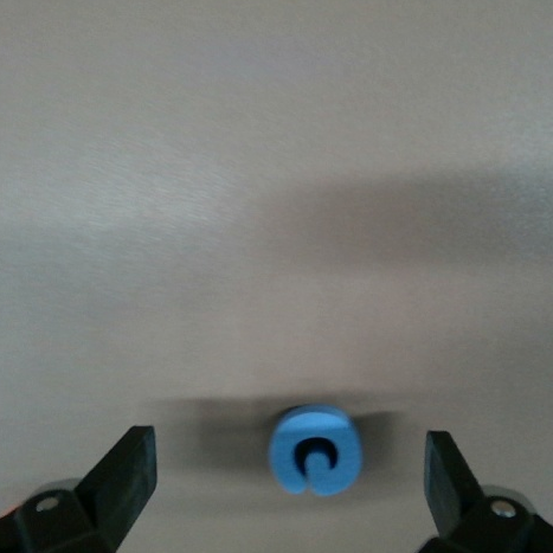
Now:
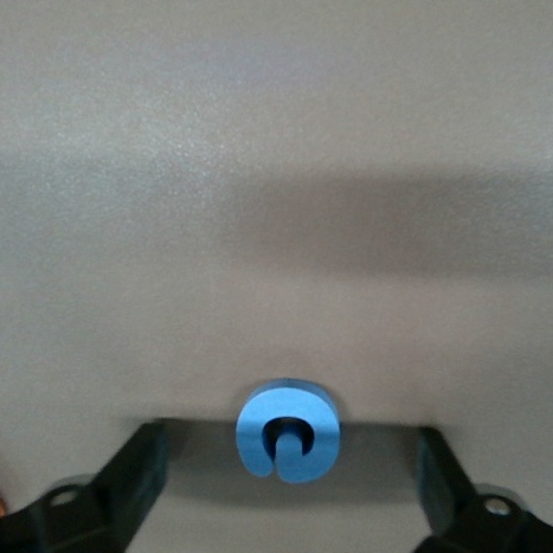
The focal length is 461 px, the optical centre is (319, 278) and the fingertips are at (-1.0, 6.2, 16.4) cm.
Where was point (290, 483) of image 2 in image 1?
[322, 496]
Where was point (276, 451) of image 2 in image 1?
[306, 469]
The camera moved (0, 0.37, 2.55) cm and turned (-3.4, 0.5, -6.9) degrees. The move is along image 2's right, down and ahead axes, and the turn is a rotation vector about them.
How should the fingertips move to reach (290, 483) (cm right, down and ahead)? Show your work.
Match in image 1: (322, 496)
Lens distortion: small
With the camera's turn undone = (322, 496) rotated by (3.4, -0.5, 6.9) degrees = (294, 462)
Shift in y = 462 - 483 = -21 px
Pixels from centre = 462 - 278 = 184 px
Depth = (focal length × move down - pixels from centre × move ahead) / shift = (461 × 0.37 - 184 × 2.55) / (-21) = (170.57 - 469.2) / (-21) = -298.63 / (-21) = 14.2 cm
Right of the camera = (x - centre x) × depth / focal length = (290 - 319) × 14.2 / 461 = -0.9 cm
Down from the camera = (y - centre y) × depth / focal length = (483 - 278) × 14.2 / 461 = 6.3 cm
From the fingertips = (right, down, depth) - fingertips = (-0.9, 6.3, 14.2) - (-1.0, 6.2, 16.4) = (0.1, 0.1, -2.2) cm
Would the fingertips close on that exact spot? yes
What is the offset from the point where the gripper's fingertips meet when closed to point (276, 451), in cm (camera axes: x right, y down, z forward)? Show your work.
Match in image 1: (306, 469)
Lens distortion: small
With the camera's turn undone = (306, 469) rotated by (3.4, -0.5, 6.9) degrees = (282, 435)
Shift in y = 435 - 451 = -16 px
Pixels from centre = 435 - 278 = 157 px
Depth = (focal length × move down - pixels from centre × move ahead) / shift = (461 × 0.37 - 157 × 2.55) / (-16) = (170.57 - 400.35) / (-16) = -229.78 / (-16) = 14.4 cm
Right of the camera = (x - centre x) × depth / focal length = (276 - 319) × 14.4 / 461 = -1.3 cm
Down from the camera = (y - centre y) × depth / focal length = (451 - 278) × 14.4 / 461 = 5.4 cm
From the fingertips = (right, down, depth) - fingertips = (-1.3, 5.4, 14.4) - (-1.0, 6.2, 16.4) = (-0.3, -0.8, -2.0) cm
Would the fingertips close on that exact spot? maybe
